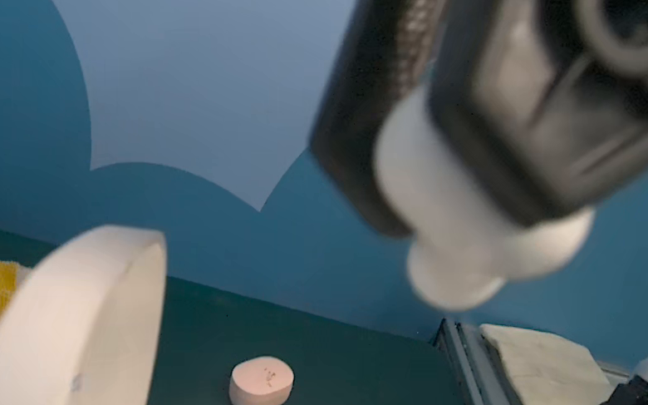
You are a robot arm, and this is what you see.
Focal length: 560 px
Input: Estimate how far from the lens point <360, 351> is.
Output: About 61.8 centimeters from the camera.
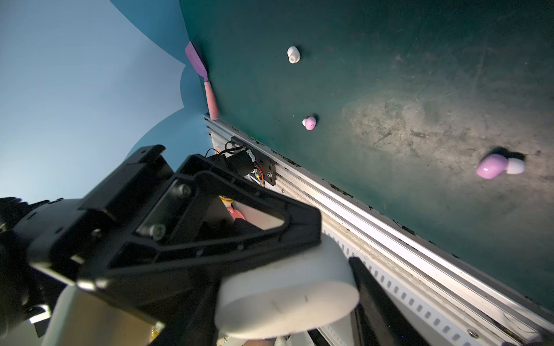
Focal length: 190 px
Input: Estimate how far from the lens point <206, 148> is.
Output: About 79.1 centimeters from the camera.
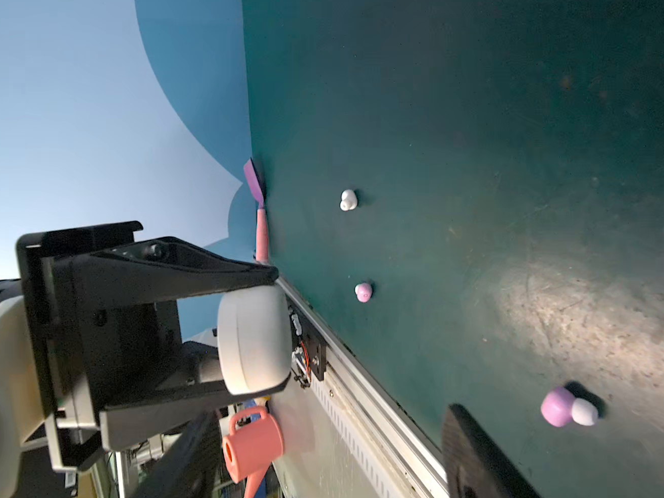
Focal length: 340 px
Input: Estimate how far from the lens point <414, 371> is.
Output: About 33.6 centimeters from the camera.
